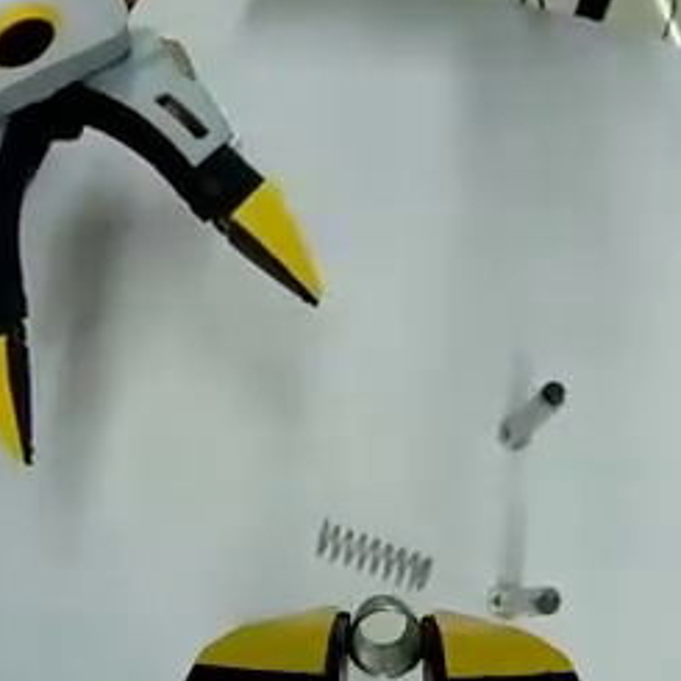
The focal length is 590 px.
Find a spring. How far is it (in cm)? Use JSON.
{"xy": [354, 548], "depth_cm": 25.8}
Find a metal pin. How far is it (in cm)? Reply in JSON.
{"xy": [526, 418], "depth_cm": 25.1}
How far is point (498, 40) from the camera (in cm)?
40.7
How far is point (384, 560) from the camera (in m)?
0.257
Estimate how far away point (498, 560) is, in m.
0.260
